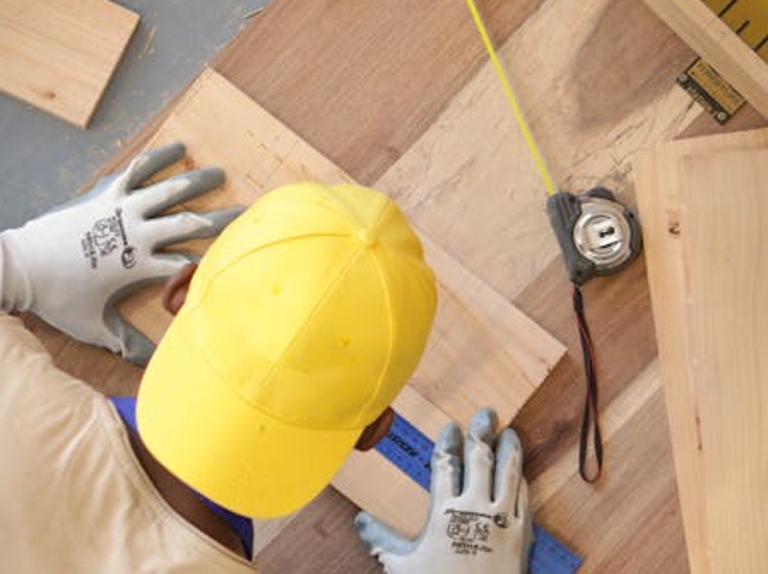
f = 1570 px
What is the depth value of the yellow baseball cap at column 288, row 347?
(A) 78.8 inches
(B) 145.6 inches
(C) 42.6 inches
(C)

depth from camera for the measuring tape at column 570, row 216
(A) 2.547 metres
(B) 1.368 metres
(B)

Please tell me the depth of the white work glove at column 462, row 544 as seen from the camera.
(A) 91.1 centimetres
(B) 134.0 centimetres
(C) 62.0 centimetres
(B)

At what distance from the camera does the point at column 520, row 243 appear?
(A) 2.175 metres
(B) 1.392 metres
(B)

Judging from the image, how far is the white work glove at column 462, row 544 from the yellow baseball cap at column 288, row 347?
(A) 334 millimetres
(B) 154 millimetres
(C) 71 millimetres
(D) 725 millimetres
(A)

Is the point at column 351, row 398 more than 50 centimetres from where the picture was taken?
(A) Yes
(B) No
(A)

